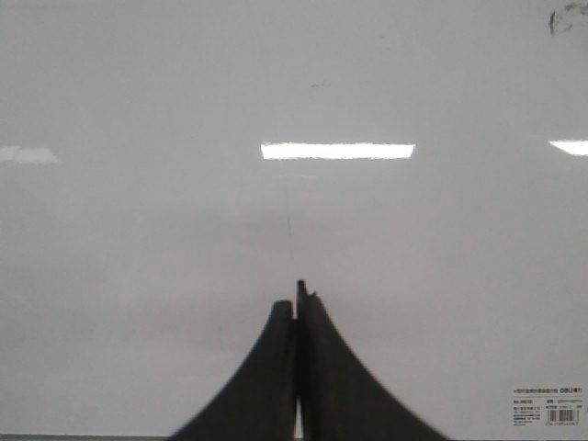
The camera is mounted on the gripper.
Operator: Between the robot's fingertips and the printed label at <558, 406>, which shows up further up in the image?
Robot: The robot's fingertips.
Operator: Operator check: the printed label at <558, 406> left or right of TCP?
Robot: Right.
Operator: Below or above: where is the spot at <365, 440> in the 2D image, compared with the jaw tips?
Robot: Below.
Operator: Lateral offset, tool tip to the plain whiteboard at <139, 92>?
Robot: 10.9 cm to the left.
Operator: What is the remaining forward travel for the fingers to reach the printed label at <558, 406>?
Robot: 15.5 cm.
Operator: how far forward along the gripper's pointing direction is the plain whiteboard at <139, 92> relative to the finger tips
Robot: 22.3 cm.
